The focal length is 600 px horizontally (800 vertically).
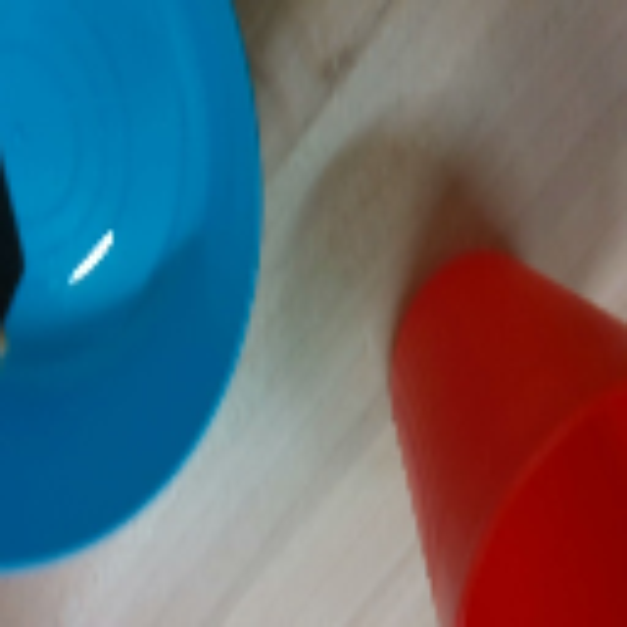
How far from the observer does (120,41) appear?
0.155m

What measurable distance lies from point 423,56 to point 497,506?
0.317 ft

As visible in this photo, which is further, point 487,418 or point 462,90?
point 462,90

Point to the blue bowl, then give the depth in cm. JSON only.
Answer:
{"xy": [110, 271], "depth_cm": 16.9}

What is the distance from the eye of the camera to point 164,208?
0.165 meters

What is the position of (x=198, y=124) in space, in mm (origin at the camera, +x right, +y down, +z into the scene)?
(-30, -36, 158)

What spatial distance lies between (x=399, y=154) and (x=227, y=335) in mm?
65

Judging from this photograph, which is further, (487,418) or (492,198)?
(492,198)

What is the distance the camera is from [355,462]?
18.6 cm

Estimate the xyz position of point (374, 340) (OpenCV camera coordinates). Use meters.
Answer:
(0.018, 0.006, 0.181)

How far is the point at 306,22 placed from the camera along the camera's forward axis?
0.160 metres

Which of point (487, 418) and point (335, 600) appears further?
point (335, 600)

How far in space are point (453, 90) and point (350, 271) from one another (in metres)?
0.047

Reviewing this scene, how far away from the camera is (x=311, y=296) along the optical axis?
175 millimetres

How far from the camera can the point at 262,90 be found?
0.163m

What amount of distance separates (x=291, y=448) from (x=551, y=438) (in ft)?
0.291

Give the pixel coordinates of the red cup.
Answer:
[521, 453]

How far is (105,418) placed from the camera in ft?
0.502

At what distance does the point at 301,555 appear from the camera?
190mm
